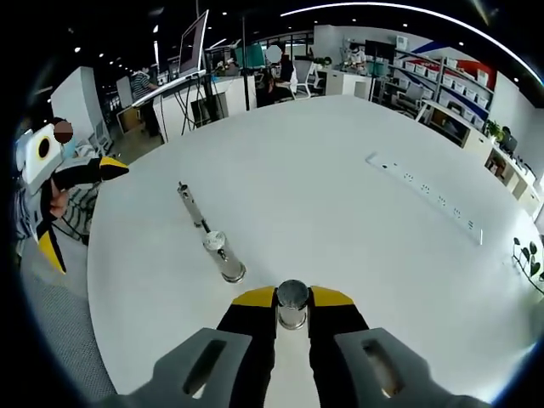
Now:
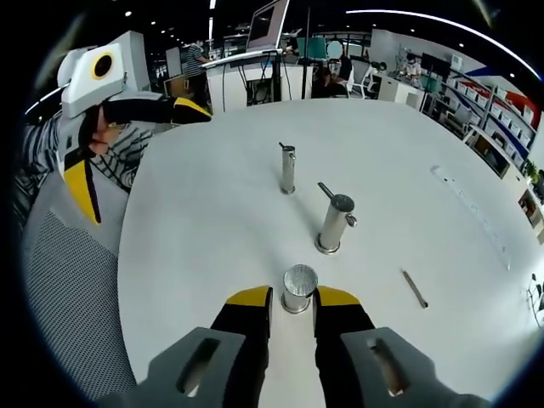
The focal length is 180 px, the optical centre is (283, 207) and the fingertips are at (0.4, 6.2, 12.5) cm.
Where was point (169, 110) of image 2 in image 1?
[97, 170]
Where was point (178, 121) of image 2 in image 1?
[107, 178]
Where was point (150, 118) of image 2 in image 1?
[87, 180]
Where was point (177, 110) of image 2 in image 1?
[102, 169]
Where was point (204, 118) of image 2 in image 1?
[124, 171]
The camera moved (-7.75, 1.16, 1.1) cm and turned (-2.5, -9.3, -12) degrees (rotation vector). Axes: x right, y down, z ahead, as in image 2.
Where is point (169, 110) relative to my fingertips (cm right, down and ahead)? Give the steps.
Match in image 1: (97, 170)
Lens distortion: too large to triangulate
Estimated depth ≈ 14.0 cm
Right of the camera ≈ -12.0 cm
Down from the camera ≈ -10.3 cm
Offset = (right, down, depth) − fingertips = (-12.0, -10.3, 14.0) − (0.4, 6.2, 12.5) = (-12.4, -16.5, 1.5) cm
Between the fingers? no
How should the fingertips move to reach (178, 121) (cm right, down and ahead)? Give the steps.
Match in image 1: (107, 178)
Lens distortion: too large to triangulate
Estimated depth ≈ 15.5 cm
Right of the camera ≈ -11.3 cm
Down from the camera ≈ -9.3 cm
Offset = (right, down, depth) − fingertips = (-11.3, -9.3, 15.5) − (0.4, 6.2, 12.5) = (-11.7, -15.5, 3.0) cm
Between the fingers? no
